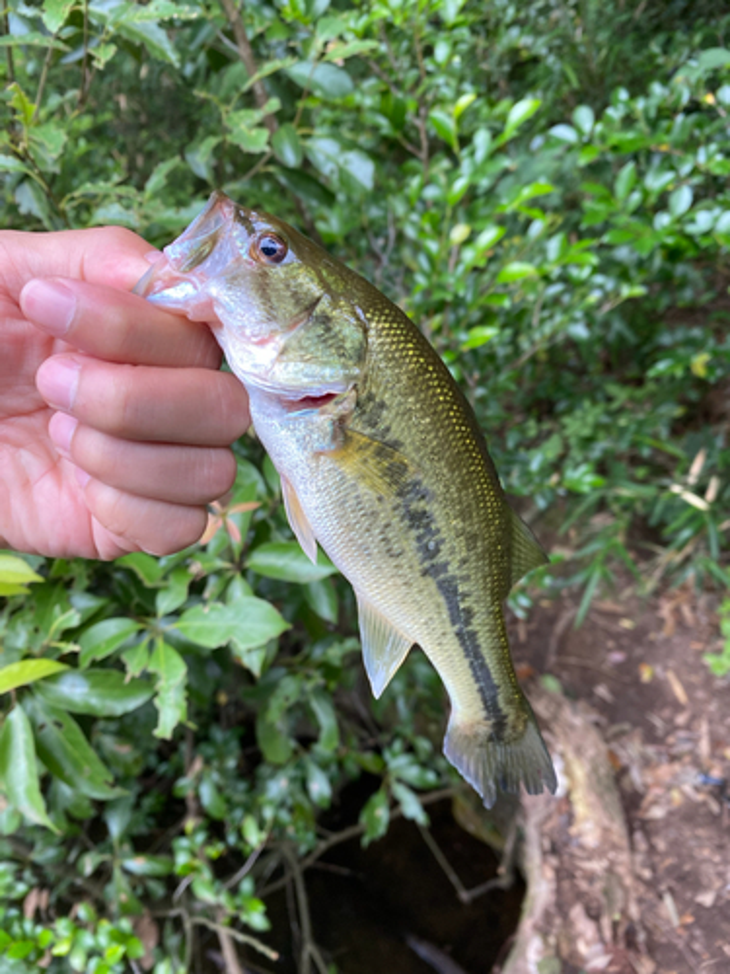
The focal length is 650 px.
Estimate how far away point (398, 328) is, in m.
0.23
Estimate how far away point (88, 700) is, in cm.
27.9
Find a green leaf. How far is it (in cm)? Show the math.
Position in the image: (94, 692)
Edge pixels: (36, 688), (150, 696)
Span in the image = sqrt((150 - 36)**2 + (696 - 688)**2) = 114 px
Real span ~ 5.0 cm
Depth = focal length * real span / span in the image = 650 * 5.0 / 114 = 28.5 cm
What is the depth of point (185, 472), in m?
0.21
